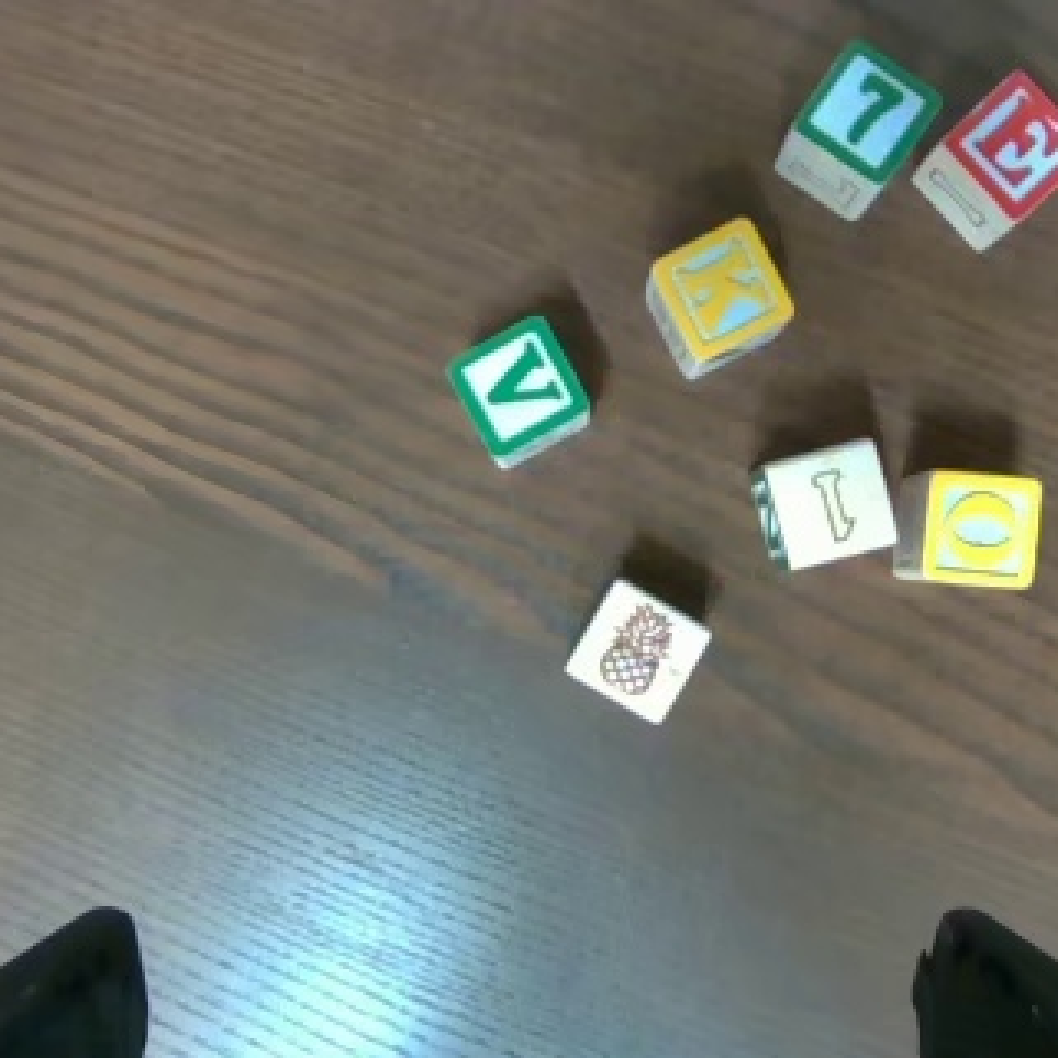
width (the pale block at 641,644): 2.9 centimeters
